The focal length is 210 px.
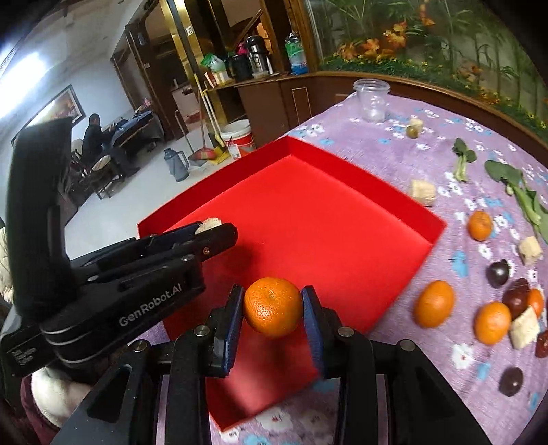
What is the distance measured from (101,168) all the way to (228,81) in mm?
2380

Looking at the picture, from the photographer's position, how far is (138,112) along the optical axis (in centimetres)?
304.3

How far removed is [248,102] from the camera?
54.73 inches

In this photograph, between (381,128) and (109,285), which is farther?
(381,128)

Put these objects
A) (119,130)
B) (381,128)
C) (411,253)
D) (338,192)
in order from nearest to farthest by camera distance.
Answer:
(411,253)
(338,192)
(381,128)
(119,130)

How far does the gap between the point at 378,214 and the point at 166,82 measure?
3.896 m

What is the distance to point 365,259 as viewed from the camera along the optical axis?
0.172m

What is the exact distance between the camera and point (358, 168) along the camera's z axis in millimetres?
202

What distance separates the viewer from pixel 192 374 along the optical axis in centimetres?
5.2

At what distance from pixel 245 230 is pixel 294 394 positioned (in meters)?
0.163

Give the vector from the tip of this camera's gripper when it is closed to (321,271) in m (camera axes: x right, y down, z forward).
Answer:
(0.042, -0.007, 0.045)

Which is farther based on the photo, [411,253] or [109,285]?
[411,253]

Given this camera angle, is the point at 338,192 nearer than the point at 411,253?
No

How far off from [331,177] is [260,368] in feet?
0.719

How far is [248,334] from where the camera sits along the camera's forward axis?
152 mm

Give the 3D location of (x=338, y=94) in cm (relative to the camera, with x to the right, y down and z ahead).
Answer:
(43.9, -91.6, 108.2)

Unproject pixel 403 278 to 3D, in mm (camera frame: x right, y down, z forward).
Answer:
(114, 36, 152)

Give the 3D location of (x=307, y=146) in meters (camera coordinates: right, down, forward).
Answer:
(0.047, -0.116, 0.250)

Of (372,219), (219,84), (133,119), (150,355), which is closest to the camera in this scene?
(150,355)

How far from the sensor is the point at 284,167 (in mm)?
275

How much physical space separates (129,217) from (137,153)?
2.133 m

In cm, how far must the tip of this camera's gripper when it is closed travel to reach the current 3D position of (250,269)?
6.4

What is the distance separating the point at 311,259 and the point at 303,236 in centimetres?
2.8

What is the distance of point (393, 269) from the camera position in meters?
0.159

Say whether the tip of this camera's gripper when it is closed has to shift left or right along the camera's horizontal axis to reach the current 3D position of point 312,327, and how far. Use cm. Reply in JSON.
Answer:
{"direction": "right", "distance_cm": 1.7}

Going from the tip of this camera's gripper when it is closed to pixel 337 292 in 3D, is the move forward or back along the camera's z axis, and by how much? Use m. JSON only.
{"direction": "forward", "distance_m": 0.030}

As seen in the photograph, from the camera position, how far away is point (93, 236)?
1.901m
